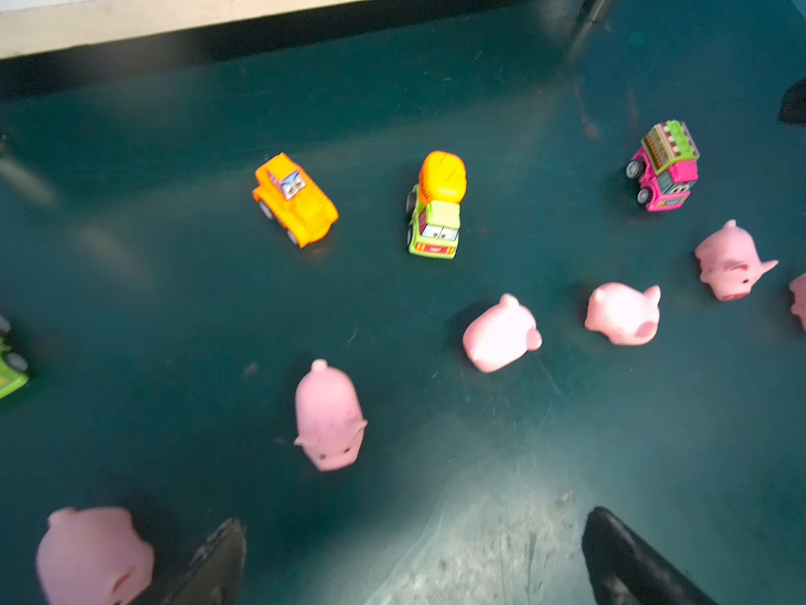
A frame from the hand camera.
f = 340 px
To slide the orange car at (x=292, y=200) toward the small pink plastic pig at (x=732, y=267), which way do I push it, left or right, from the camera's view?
Right.
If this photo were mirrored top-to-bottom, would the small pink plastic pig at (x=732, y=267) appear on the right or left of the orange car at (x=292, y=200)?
Right.
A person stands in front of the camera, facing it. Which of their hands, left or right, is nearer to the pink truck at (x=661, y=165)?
Left.
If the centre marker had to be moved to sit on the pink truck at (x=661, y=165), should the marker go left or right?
Right.
